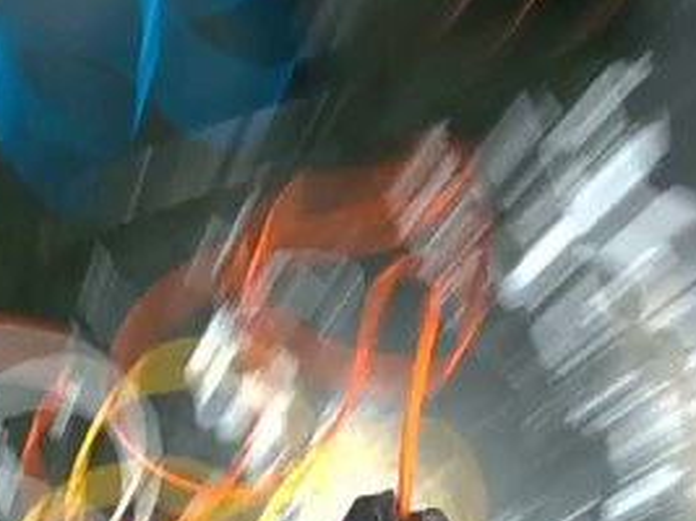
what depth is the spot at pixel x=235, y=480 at 14.7 in.
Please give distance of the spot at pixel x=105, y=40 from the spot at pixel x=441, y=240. About 5.7 in apart.
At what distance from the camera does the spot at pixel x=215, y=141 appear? Estimated at 15.4 in.
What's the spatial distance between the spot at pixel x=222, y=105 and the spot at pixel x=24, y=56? They're about 2.8 in apart.
